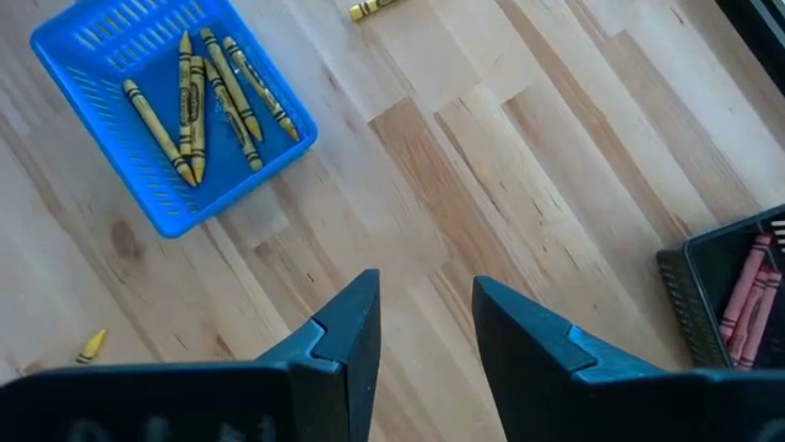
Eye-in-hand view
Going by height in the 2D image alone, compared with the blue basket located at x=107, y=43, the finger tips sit lower.
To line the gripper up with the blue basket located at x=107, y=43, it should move 0.207 metres to the left and 0.074 metres up.
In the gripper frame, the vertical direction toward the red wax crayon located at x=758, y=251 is down.
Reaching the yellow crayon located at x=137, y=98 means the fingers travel 0.201 metres to the left, 0.038 metres up and 0.204 metres forward.
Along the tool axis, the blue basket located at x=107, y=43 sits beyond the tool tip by 0.194 metres.
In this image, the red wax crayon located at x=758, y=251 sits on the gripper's right.
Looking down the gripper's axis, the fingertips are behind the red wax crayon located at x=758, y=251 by 0.169 metres.
